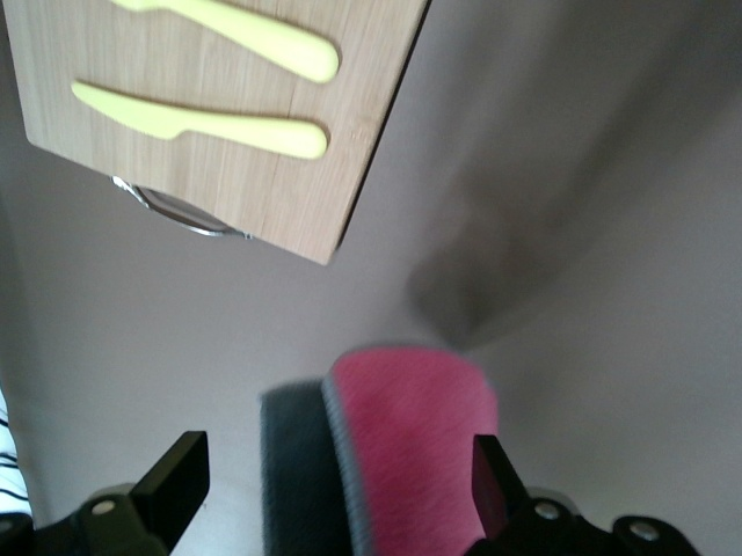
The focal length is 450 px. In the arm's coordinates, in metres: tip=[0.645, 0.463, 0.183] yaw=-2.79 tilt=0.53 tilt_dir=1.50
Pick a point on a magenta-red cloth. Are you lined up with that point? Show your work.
Magenta-red cloth: pixel (415, 404)
Spot straight below the gripper: (416, 219)
Gap right in the image ≈ 0.020 m
Gap up in the image ≈ -0.026 m
Image right, in the arm's axes = (cos(yaw), sin(yaw)) = (cos(-2.79), sin(-2.79)) = (-0.939, -0.344)
Image up, in the arm's axes = (-sin(yaw), cos(yaw)) = (0.344, -0.939)
Move = gap right × image right + gap up × image up = 0.020 × (-0.939, -0.344) + (-0.026) × (0.344, -0.939) = (-0.028, 0.018) m
Target = tip + move = (0.645, 0.463) + (-0.028, 0.018) = (0.617, 0.481) m
Length of the move = √((-0.028)² + 0.018²) = 0.033 m
Lined up (within 0.02 m)? 0.033 ≥ 0.02, so no
